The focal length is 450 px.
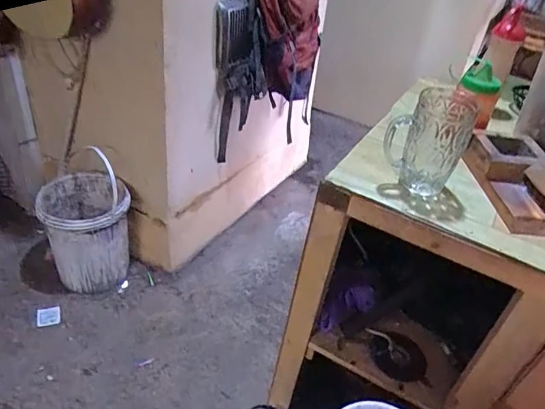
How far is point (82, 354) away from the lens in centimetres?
139.7

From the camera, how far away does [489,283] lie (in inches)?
31.02

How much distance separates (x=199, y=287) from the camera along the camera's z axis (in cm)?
167.4

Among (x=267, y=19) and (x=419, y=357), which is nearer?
(x=419, y=357)

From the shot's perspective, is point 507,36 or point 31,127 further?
point 31,127

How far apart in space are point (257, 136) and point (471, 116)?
1461 mm

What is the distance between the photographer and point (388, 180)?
647mm

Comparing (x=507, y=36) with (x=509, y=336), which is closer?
(x=509, y=336)

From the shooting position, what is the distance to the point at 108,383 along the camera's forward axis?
1349 millimetres

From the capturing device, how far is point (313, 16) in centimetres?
177.9

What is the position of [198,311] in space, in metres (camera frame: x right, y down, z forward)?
(-0.261, 0.380, 1.602)

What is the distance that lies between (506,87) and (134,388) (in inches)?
49.04

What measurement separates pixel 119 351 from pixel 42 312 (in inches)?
10.85

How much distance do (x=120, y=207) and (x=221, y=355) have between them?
588 millimetres

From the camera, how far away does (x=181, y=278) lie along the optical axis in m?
1.70

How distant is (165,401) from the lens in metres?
1.33

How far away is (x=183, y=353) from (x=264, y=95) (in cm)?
100.9

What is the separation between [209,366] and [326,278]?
0.90 metres

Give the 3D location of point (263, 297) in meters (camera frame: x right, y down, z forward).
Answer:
(-0.032, 0.338, 1.642)

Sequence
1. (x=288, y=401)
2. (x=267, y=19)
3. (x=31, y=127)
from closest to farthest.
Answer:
(x=288, y=401) < (x=31, y=127) < (x=267, y=19)

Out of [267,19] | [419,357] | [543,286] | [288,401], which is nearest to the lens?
[543,286]

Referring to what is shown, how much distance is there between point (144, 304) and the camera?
157.2 cm

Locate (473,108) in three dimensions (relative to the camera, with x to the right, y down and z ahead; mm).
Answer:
(254, -121, 571)
